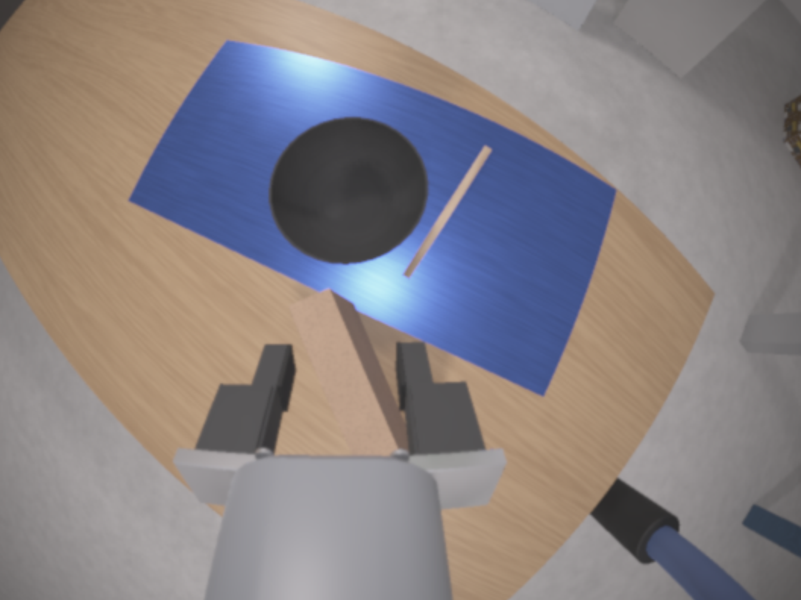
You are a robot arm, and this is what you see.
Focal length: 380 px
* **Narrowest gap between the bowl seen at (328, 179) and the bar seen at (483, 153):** 34 millimetres
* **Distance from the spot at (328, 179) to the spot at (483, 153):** 194 millimetres
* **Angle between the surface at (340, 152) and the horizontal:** 48°
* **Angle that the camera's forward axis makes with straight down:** 4°
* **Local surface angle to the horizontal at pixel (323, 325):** 0°
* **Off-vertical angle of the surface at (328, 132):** 18°
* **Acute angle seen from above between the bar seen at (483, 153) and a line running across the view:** 57°
